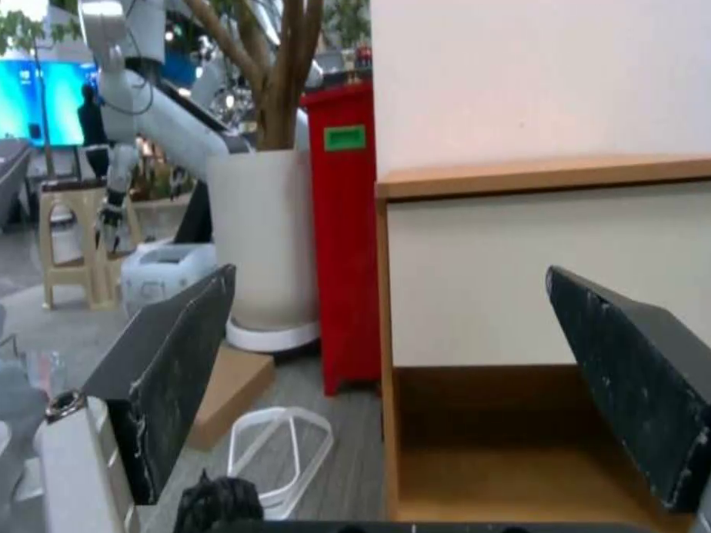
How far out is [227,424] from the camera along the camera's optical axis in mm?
966

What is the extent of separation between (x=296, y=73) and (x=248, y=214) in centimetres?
36.1

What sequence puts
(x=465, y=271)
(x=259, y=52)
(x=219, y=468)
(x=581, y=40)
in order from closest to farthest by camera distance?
(x=465, y=271) < (x=581, y=40) < (x=219, y=468) < (x=259, y=52)

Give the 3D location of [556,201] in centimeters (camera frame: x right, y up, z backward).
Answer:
(22.0, 5.3, -40.8)

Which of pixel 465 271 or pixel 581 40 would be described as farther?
pixel 581 40

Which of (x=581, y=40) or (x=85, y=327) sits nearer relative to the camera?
(x=581, y=40)

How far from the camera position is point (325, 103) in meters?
0.889

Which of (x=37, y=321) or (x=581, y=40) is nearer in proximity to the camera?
(x=581, y=40)

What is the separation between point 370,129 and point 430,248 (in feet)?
1.650

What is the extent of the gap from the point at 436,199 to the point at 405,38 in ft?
1.223

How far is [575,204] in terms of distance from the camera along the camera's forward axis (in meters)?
0.405

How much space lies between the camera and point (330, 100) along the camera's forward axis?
0.885 meters

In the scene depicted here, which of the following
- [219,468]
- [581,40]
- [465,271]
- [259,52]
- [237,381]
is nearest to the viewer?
[465,271]

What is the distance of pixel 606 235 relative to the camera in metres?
0.406

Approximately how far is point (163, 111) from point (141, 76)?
7.85 inches

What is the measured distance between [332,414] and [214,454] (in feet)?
0.956

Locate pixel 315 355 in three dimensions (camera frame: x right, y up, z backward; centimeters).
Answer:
(-13.1, -22.1, -123.5)

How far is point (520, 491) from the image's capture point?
57.9 cm

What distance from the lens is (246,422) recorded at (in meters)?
0.957

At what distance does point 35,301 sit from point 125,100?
4.358ft

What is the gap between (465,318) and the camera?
1.478 ft

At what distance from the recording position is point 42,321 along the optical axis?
1.802m

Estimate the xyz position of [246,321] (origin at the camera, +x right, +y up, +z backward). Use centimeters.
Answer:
(-36.2, -13.7, -124.5)
